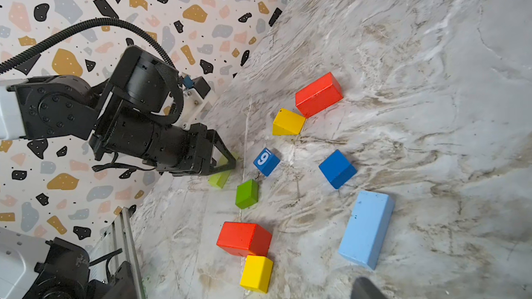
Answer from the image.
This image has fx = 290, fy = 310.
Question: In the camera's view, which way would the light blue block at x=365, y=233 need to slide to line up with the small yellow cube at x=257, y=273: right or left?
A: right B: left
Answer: B: left

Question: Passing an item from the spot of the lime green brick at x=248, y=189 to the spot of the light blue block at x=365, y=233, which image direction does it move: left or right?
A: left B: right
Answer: B: right

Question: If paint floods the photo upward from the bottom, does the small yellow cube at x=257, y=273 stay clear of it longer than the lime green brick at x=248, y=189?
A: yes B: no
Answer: B: no

